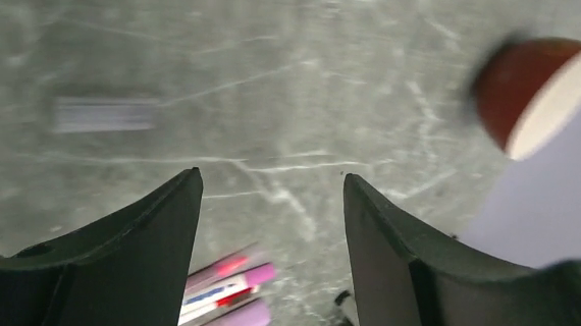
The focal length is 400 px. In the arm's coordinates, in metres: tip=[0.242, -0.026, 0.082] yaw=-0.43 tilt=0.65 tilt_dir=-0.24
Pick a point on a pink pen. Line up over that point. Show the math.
Pink pen: pixel (243, 321)
Spot straight below the gripper: (186, 84)
Offset right in the image ≈ -0.001 m
Offset up in the image ≈ -0.255 m
Image right, in the arm's axes = (cos(yaw), sin(yaw)) = (cos(-0.43), sin(-0.43)) = (0.909, -0.417)
Image up, in the arm's axes = (-sin(yaw), cos(yaw)) = (0.417, 0.909)
Move = offset right × image right + offset up × image up = -0.001 × (0.909, -0.417) + (-0.255) × (0.417, 0.909) = (-0.107, -0.231) m
New position = tip + move = (0.242, -0.026) + (-0.107, -0.231) = (0.135, -0.257) m
Distance to move = √((-0.107)² + (-0.231)²) = 0.255 m
Lined up before the move (within 0.02 m)? 0.255 ≥ 0.02, so no
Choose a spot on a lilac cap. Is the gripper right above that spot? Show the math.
Lilac cap: pixel (263, 273)
Spot straight below the gripper: (186, 84)
Offset right in the image ≈ 0.028 m
Offset up in the image ≈ -0.206 m
Image right, in the arm's axes = (cos(yaw), sin(yaw)) = (cos(-0.43), sin(-0.43)) = (0.909, -0.417)
Image up, in the arm's axes = (-sin(yaw), cos(yaw)) = (0.417, 0.909)
Move = offset right × image right + offset up × image up = 0.028 × (0.909, -0.417) + (-0.206) × (0.417, 0.909) = (-0.060, -0.199) m
New position = tip + move = (0.242, -0.026) + (-0.060, -0.199) = (0.182, -0.225) m
Distance to move = √((-0.060)² + (-0.199)²) = 0.208 m
Lined up (within 0.02 m)? 0.208 ≥ 0.02, so no
